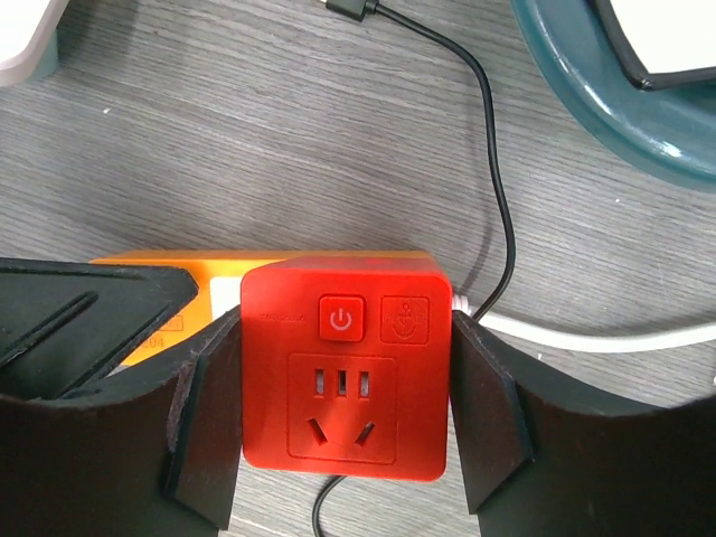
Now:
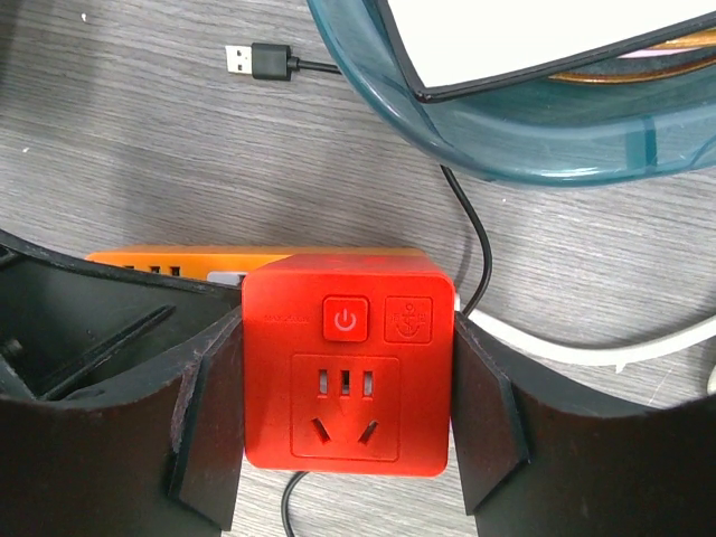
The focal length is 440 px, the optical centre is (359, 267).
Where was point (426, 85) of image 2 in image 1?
[649, 71]
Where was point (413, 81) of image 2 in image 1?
[633, 64]
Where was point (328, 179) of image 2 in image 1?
[433, 165]
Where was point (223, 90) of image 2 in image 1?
[329, 61]
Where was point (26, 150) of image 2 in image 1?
[106, 111]
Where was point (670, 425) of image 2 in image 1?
on the gripper
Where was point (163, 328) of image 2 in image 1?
hidden
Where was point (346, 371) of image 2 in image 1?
moved
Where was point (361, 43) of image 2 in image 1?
[568, 19]
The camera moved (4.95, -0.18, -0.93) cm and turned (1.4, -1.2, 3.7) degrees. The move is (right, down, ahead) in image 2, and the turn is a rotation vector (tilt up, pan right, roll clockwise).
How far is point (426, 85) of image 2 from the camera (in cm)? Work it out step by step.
In image 1: (649, 71)
Lens distortion: small
Without the rotation = (649, 71) rotated by (-1.4, 1.2, -3.7) degrees = (646, 63)
Parallax in x = 646 - 426 = 220 px
Pixels from centre = 646 - 359 = 287 px
Depth = (focal length · move right - pixels from centre · move ahead) / parallax = (440 · 4.95 - 287 · (-0.93)) / 220 = (2178 - (-266.91)) / 220 = 2444.91 / 220 = 11.1 cm
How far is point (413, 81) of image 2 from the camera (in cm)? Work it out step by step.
In image 1: (633, 64)
Lens distortion: small
Without the rotation = (633, 64) rotated by (-1.4, 1.2, -3.7) degrees = (629, 57)
Parallax in x = 629 - 413 = 216 px
Pixels from centre = 629 - 359 = 270 px
Depth = (focal length · move right - pixels from centre · move ahead) / parallax = (440 · 4.95 - 270 · (-0.93)) / 216 = (2178 - (-251.1)) / 216 = 2429.1 / 216 = 11.2 cm
